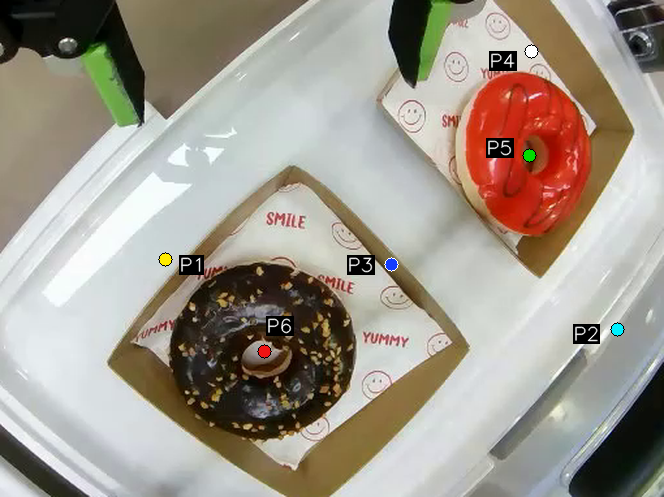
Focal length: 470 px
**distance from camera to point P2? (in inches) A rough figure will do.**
About 12 inches.

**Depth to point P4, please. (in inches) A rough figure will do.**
About 10 inches.

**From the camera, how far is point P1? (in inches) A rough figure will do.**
About 9 inches.

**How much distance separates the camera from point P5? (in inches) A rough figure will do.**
About 10 inches.

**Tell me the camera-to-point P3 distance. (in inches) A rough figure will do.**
About 10 inches.

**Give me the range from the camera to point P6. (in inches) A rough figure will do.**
About 9 inches.

